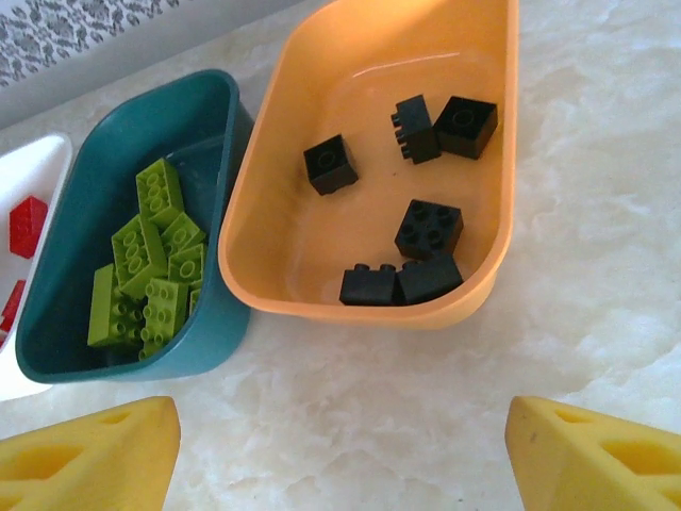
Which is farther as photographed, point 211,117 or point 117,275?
point 211,117

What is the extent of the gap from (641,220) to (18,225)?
1.760ft

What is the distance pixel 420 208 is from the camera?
0.835 feet

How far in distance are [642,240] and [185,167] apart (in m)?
0.363

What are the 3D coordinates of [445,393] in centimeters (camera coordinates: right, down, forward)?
(5.7, 7.3, 22.8)

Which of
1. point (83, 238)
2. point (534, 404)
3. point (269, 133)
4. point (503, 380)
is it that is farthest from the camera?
point (83, 238)

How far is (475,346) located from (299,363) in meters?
0.109

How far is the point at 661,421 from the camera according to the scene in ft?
0.617

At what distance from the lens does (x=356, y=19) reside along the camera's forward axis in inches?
12.35

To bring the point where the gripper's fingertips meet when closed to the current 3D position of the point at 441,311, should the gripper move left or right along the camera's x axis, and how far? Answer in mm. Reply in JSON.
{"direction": "right", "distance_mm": 43}

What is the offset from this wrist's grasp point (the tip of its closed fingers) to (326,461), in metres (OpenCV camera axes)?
(-0.009, 0.079, 0.144)

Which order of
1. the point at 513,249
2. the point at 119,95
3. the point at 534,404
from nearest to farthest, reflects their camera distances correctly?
the point at 534,404
the point at 513,249
the point at 119,95

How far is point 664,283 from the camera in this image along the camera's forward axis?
0.210 meters

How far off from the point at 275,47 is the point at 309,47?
133mm

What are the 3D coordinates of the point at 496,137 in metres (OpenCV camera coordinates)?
(0.102, -0.080, 0.274)

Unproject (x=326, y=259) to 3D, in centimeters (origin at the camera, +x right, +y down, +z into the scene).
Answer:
(-1.0, -0.1, 28.9)

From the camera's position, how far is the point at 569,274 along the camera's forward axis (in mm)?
230

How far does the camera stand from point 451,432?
219mm

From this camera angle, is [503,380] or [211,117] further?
[211,117]

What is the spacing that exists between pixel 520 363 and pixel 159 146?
361 mm

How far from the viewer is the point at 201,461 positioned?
26.6 centimetres

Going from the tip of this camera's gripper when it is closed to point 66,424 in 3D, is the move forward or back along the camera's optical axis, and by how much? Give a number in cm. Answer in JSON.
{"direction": "back", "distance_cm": 1.7}

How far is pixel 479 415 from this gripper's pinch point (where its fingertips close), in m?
0.150

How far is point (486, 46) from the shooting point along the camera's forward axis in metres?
0.297

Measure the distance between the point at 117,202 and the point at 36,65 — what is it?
333 millimetres

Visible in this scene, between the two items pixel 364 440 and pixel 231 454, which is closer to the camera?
pixel 364 440

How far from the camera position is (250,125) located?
32.4cm
